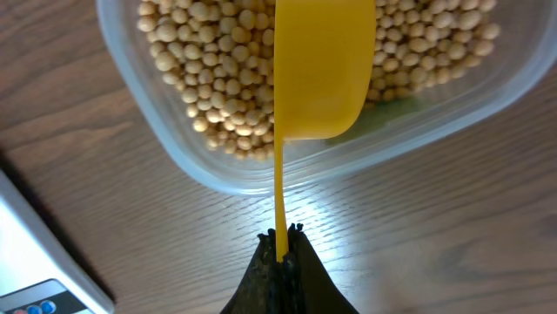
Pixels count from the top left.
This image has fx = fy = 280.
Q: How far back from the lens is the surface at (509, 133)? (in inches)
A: I'd say 7.2 inches.
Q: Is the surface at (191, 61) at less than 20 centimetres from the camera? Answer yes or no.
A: yes
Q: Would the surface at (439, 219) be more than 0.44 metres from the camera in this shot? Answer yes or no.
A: no
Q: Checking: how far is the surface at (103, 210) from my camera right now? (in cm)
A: I'd estimate 21.4 centimetres.
